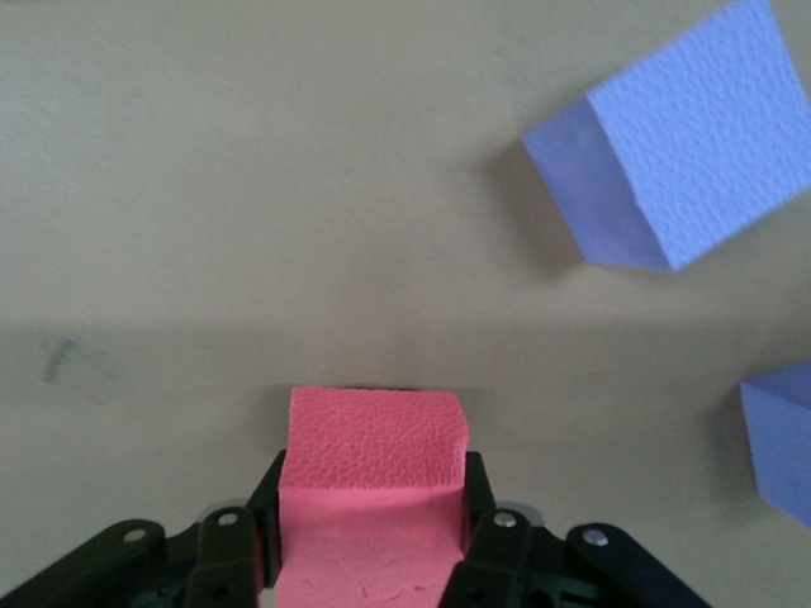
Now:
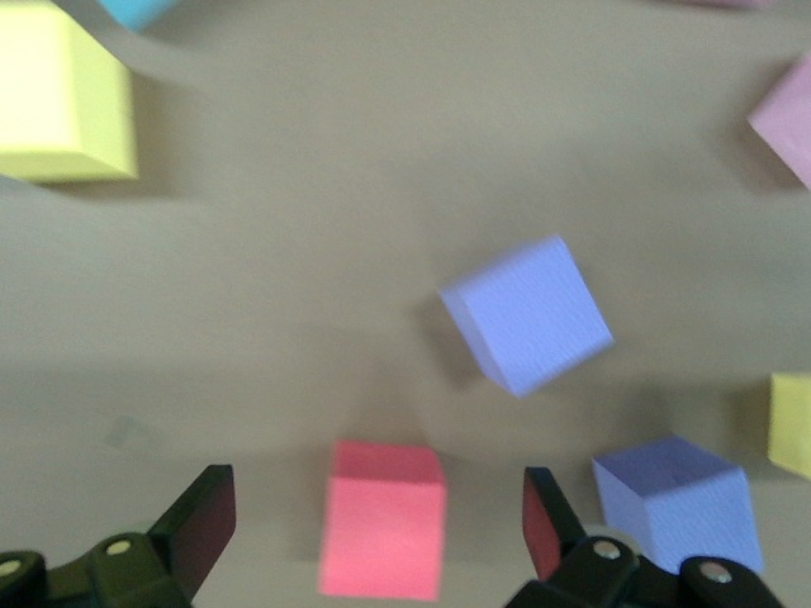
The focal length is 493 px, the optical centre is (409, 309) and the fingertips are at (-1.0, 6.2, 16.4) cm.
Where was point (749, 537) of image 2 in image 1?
out of view
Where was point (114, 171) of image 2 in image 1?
out of view
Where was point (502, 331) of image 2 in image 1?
[657, 158]
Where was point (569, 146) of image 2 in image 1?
out of view
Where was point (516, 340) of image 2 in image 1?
[680, 174]
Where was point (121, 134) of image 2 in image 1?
out of view
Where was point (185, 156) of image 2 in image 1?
out of view
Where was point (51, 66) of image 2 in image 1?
out of view
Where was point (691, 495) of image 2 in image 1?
out of view
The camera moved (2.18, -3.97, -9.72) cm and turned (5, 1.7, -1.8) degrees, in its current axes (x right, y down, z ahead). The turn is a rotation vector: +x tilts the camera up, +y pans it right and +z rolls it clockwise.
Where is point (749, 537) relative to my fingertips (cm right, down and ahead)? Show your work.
Match in image 1: out of view, so can't triangulate
Depth ≈ 26.1 cm
Right of the camera ≈ 18.2 cm
Down from the camera ≈ 12.2 cm
From the fingertips = (right, down, depth) - fingertips = (18.2, 12.2, 26.1) - (-1.0, 6.2, 16.4) = (19.2, 6.0, 9.7) cm
Would closing now pinch that exact spot? no
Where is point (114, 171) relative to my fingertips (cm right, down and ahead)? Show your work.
Match in image 1: out of view, so can't triangulate
Depth ≈ 26.2 cm
Right of the camera ≈ -15.9 cm
Down from the camera ≈ -7.4 cm
From the fingertips = (right, down, depth) - fingertips = (-15.9, -7.4, 26.2) - (-1.0, 6.2, 16.4) = (-14.9, -13.6, 9.8) cm
Would closing now pinch that exact spot? no
